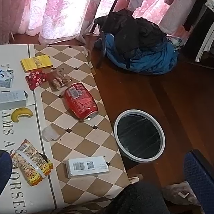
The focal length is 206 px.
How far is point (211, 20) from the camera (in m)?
1.167
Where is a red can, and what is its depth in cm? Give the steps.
Location: (80, 101)
Opposite edges: (68, 86), (91, 118)
Size in the image = √((91 - 68)² + (118 - 86)²) = 39 px
Real size ≈ 11.2 cm
Depth = focal length × real size / size in the image = 206 × 11.2 / 39 = 59.2 cm
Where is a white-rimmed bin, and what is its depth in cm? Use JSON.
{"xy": [139, 139], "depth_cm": 99.2}
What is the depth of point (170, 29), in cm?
127.3
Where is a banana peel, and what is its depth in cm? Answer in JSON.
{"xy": [22, 114], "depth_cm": 53.9}
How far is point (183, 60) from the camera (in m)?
1.562
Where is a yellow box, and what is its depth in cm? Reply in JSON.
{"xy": [35, 63], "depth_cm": 67.2}
